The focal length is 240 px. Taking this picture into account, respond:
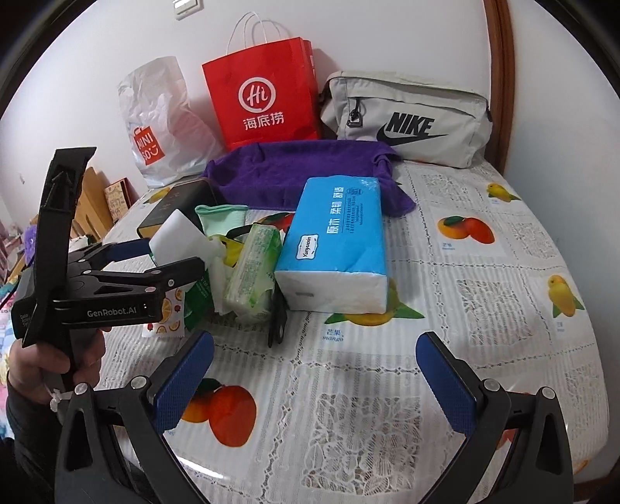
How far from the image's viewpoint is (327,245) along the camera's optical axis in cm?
19.1

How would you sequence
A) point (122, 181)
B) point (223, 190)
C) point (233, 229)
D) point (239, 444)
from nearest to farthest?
point (239, 444)
point (233, 229)
point (223, 190)
point (122, 181)

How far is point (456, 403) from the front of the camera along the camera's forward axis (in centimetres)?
6.4

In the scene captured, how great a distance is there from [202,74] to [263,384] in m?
0.726

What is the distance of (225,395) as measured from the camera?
0.546ft

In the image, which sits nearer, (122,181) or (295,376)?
(295,376)

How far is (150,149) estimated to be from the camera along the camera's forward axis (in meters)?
0.417

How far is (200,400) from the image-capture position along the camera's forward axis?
0.534 ft

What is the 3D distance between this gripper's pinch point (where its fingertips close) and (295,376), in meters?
0.072

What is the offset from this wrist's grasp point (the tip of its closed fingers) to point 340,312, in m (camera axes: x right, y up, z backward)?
(0.022, -0.007, -0.082)

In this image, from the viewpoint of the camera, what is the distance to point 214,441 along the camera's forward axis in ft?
0.450

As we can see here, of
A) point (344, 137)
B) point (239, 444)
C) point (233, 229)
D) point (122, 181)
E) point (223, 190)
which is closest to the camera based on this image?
point (239, 444)

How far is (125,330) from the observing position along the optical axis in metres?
0.221

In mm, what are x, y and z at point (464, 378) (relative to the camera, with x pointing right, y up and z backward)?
(53, -41, -66)

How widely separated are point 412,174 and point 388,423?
0.385m

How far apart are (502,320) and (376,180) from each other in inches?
8.14

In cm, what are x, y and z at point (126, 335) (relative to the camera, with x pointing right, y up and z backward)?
(-23.1, -8.8, -21.4)

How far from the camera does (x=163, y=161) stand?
44.7 cm

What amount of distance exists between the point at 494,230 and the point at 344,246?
0.779ft

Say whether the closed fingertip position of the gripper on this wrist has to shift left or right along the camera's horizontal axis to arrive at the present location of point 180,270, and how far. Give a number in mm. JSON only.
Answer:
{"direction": "left", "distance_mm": 101}

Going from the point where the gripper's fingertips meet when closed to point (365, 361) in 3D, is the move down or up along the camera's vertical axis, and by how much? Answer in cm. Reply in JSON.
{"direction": "down", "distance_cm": 4.1}

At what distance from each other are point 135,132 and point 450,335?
2.266ft

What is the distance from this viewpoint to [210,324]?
0.713ft

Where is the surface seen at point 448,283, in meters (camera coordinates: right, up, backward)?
(0.135, -0.020, -0.215)

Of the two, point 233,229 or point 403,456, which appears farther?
point 233,229

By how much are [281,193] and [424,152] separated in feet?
0.975

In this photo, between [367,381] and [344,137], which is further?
[344,137]
